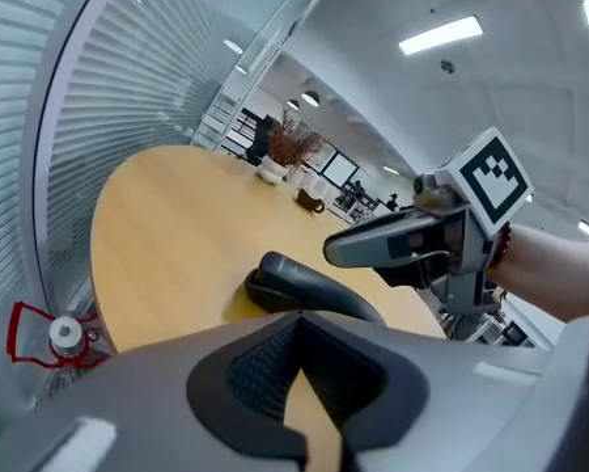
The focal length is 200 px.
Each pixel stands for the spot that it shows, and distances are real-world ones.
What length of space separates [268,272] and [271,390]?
5.01 inches

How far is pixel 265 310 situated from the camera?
218 millimetres

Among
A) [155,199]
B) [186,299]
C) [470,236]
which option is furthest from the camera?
[155,199]

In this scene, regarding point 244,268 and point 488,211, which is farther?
point 244,268

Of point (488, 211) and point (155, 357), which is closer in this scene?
point (155, 357)

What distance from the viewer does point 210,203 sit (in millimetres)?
336

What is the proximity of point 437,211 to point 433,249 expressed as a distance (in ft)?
0.113

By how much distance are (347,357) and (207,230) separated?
0.255 meters

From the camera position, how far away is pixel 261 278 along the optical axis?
0.206 meters

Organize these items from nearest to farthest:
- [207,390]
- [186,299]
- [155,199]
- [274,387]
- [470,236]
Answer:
1. [207,390]
2. [274,387]
3. [470,236]
4. [186,299]
5. [155,199]

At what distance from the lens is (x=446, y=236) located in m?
0.141

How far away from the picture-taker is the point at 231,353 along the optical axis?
0.225ft

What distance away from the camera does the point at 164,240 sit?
0.682ft

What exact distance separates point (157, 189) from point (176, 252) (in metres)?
0.132

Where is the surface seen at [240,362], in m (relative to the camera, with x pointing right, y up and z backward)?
(-0.020, -0.046, -0.066)

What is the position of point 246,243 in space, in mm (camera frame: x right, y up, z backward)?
(-75, -12, -309)

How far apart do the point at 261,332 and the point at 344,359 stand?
3.9 cm

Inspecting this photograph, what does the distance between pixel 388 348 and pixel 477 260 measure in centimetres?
13.3

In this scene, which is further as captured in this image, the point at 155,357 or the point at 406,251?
the point at 406,251

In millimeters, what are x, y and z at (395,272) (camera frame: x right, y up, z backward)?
(99, -37, -180)

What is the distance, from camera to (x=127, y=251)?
16.5 centimetres

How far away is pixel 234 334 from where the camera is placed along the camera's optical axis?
0.271 ft

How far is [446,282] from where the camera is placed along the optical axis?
0.155 m
